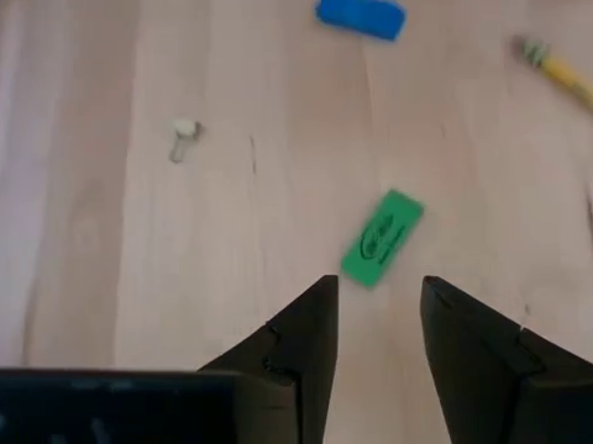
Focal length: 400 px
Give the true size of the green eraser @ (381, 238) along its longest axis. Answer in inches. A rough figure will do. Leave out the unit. 2
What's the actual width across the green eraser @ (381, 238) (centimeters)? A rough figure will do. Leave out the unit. 2
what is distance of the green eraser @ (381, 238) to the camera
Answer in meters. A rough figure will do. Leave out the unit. 0.19
